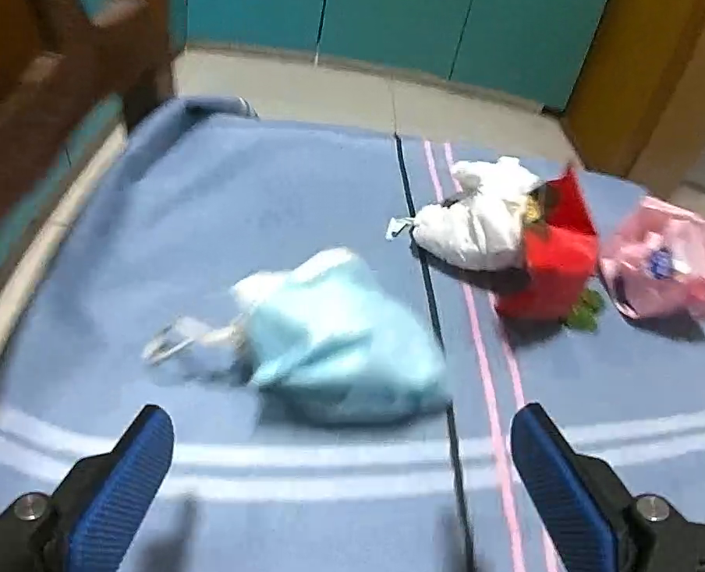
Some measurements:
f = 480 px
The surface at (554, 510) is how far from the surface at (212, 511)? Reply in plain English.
A string stretched from the surface at (212, 511) to the surface at (554, 510) would measure 115 mm.
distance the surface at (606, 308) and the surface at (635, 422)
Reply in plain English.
A string stretched from the surface at (606, 308) to the surface at (635, 422) would measure 73 mm.
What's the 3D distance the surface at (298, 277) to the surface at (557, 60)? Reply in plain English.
As the crow flies, the surface at (298, 277) to the surface at (557, 60) is 1487 mm.
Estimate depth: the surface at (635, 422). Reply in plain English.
In camera coordinates, the surface at (635, 422) has a depth of 198 mm.
